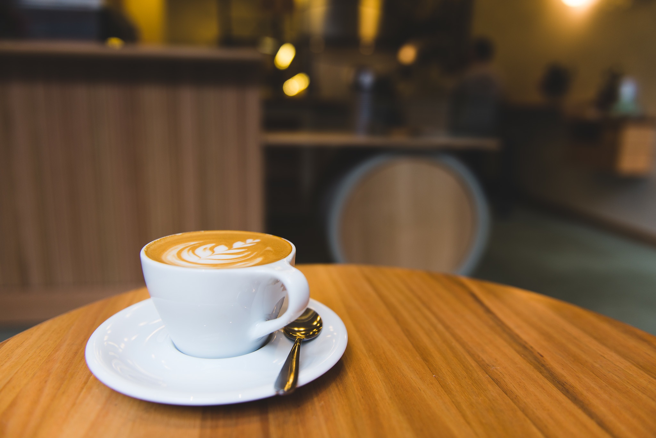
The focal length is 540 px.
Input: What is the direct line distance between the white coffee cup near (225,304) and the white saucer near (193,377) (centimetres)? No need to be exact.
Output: 4 centimetres.
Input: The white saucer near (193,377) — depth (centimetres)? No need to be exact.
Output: 31 centimetres.
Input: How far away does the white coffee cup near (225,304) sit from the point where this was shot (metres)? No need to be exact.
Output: 0.31 metres.
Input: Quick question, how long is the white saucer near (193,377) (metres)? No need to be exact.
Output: 0.15 metres.
